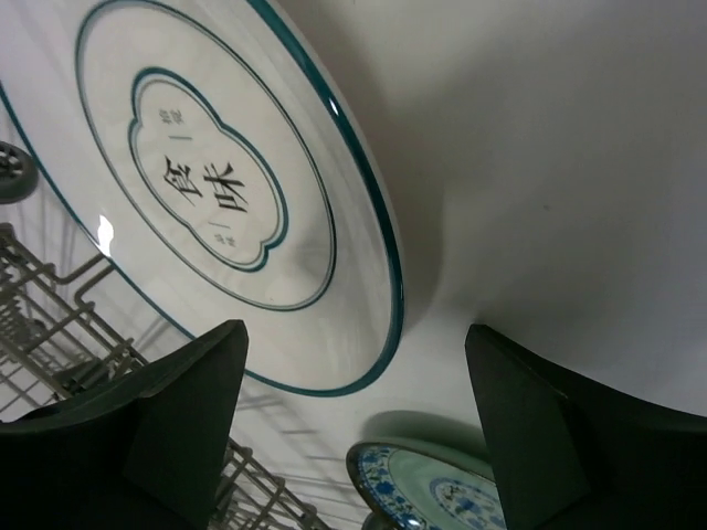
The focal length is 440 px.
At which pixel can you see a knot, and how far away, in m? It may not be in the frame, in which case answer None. None
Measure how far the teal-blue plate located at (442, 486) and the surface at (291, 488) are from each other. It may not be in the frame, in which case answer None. About 0.235 m
